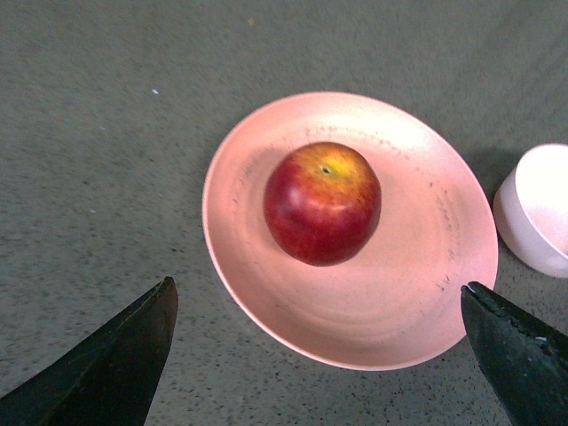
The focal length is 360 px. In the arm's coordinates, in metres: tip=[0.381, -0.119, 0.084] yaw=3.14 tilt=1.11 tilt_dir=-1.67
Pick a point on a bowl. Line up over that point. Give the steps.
Bowl: at (531, 199)
Where the gripper would land: (248, 377)
Error right in the picture ≈ 0.248 m
Error up in the picture ≈ 0.155 m
Picture right, in the arm's axes = (cos(yaw), sin(yaw)) = (cos(3.14), sin(3.14)) = (-1.000, 0.002)
Picture up, in the arm's axes = (-sin(yaw), cos(yaw)) = (-0.002, -1.000)
Move = error right × picture right + error up × picture up = 0.248 × (-1.000, 0.002) + 0.155 × (-0.002, -1.000) = (-0.248, -0.155) m
New position = tip + move = (0.381, -0.119) + (-0.248, -0.155) = (0.133, -0.274) m
Distance to move = √((-0.248)² + (-0.155)²) = 0.292 m
Lined up to begin with (within 0.02 m)? 0.292 ≥ 0.02, so no
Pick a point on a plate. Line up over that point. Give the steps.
Plate: at (382, 311)
Where the gripper would land: (248, 377)
Error right in the picture ≈ 0.093 m
Error up in the picture ≈ 0.047 m
Picture right, in the arm's axes = (cos(yaw), sin(yaw)) = (cos(3.14), sin(3.14)) = (-1.000, 0.002)
Picture up, in the arm's axes = (-sin(yaw), cos(yaw)) = (-0.002, -1.000)
Move = error right × picture right + error up × picture up = 0.093 × (-1.000, 0.002) + 0.047 × (-0.002, -1.000) = (-0.093, -0.047) m
New position = tip + move = (0.381, -0.119) + (-0.093, -0.047) = (0.288, -0.166) m
Distance to move = √((-0.093)² + (-0.047)²) = 0.104 m
Lined up to begin with (within 0.02 m)? 0.104 ≥ 0.02, so no
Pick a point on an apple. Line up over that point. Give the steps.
Apple: at (322, 191)
Where the gripper would land: (248, 377)
Error right in the picture ≈ 0.028 m
Error up in the picture ≈ 0.090 m
Picture right, in the arm's axes = (cos(yaw), sin(yaw)) = (cos(3.14), sin(3.14)) = (-1.000, 0.002)
Picture up, in the arm's axes = (-sin(yaw), cos(yaw)) = (-0.002, -1.000)
Move = error right × picture right + error up × picture up = 0.028 × (-1.000, 0.002) + 0.090 × (-0.002, -1.000) = (-0.028, -0.090) m
New position = tip + move = (0.381, -0.119) + (-0.028, -0.090) = (0.353, -0.209) m
Distance to move = √((-0.028)² + (-0.090)²) = 0.094 m
Lined up to begin with (within 0.02 m)? 0.094 ≥ 0.02, so no
